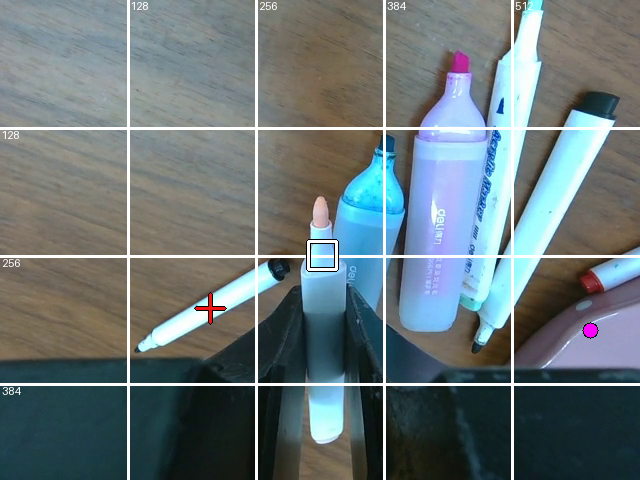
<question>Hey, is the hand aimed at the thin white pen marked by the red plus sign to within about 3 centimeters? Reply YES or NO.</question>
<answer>NO</answer>
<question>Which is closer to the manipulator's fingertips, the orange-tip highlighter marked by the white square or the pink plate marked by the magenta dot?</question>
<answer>The orange-tip highlighter</answer>
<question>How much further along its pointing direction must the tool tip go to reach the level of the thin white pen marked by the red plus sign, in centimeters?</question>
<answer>About 0.5 centimeters</answer>
